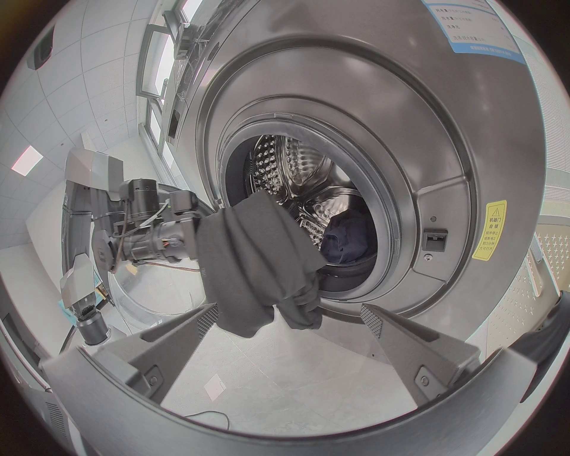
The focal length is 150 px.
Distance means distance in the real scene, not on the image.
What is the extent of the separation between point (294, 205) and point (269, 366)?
0.60 m

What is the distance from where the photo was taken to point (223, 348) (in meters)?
0.55

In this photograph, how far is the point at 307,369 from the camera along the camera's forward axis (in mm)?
385

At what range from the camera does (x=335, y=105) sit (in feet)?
0.32

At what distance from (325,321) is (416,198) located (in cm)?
36.3

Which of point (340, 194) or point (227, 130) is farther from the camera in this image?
point (340, 194)

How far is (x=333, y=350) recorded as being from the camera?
0.41m

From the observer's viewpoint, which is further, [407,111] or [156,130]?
[156,130]

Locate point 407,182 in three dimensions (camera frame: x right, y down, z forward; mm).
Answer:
(95, -35, 98)

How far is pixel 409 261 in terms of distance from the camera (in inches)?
5.09

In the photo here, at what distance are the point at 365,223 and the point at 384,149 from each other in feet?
0.69

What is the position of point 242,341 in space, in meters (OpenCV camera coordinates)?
(-0.185, 0.491, 0.558)

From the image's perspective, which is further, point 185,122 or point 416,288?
point 185,122

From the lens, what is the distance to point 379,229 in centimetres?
13.3

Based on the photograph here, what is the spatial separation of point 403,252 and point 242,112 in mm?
237

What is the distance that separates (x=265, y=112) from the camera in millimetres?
138

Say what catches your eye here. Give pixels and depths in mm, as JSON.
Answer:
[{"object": "dark blue garment", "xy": [350, 234], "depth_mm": 281}]

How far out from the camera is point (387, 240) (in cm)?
13.2
